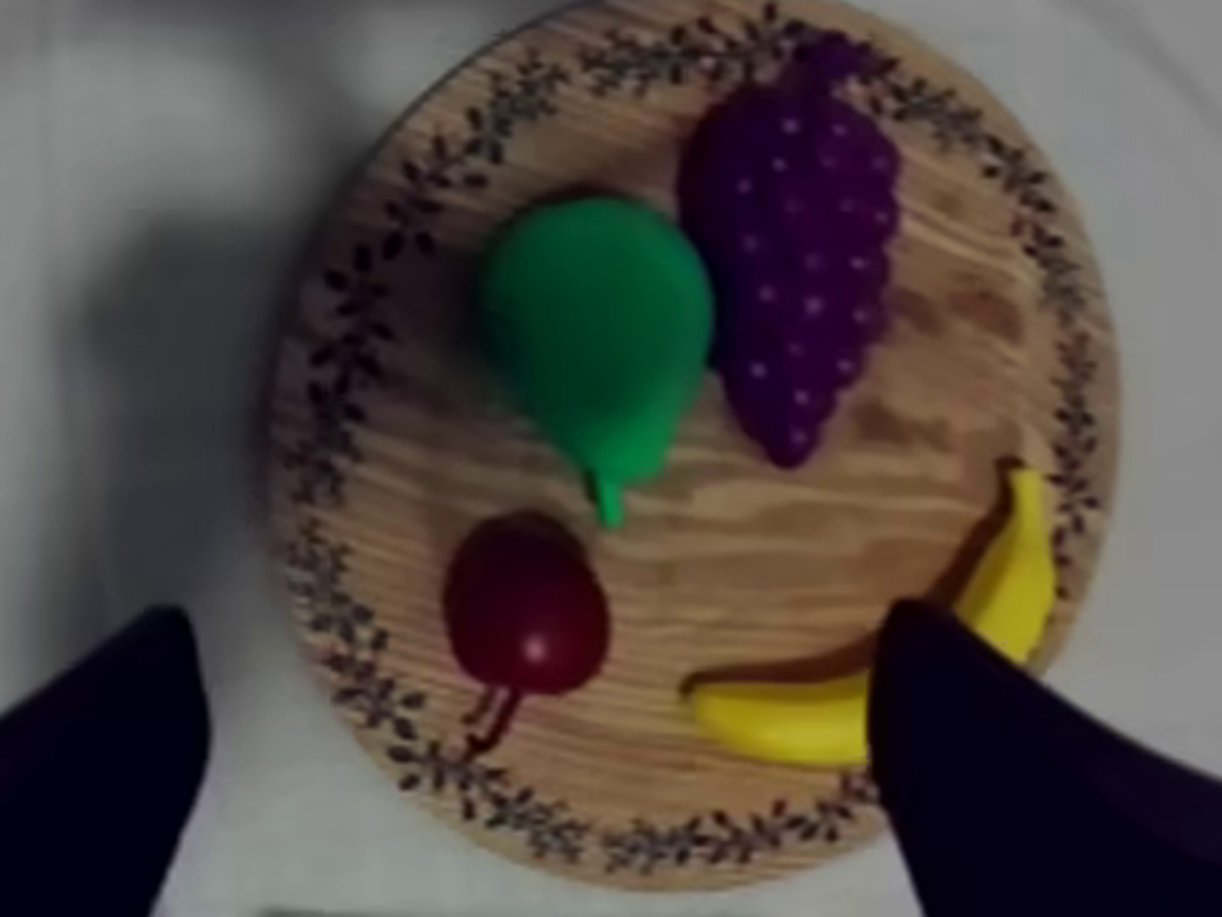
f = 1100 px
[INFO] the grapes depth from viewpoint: 0.299 meters
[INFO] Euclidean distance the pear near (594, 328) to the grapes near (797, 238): 0.063 meters
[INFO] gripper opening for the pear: 0.062 meters
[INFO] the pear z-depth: 0.288 meters
